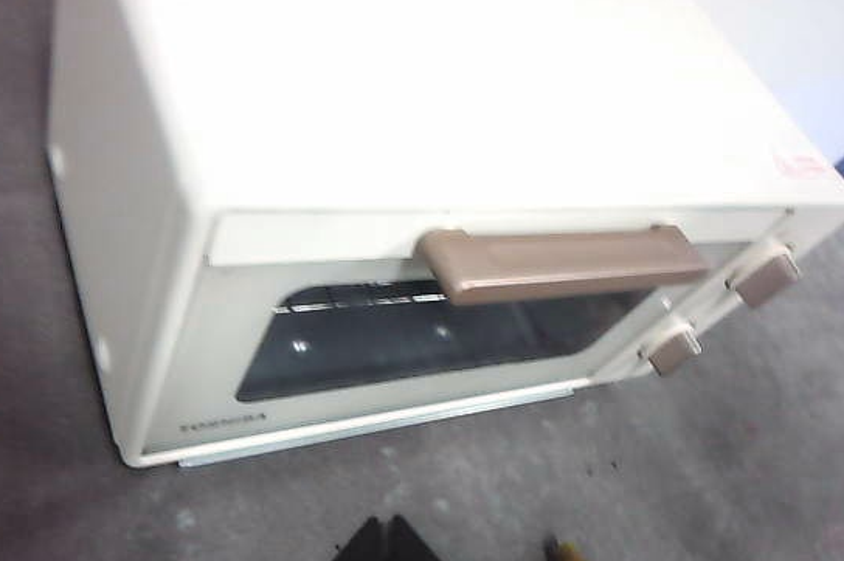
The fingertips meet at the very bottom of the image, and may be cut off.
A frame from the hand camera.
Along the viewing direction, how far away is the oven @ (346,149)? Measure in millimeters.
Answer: 225
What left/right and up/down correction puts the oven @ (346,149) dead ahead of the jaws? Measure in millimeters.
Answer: 14 to the left, then 57 up
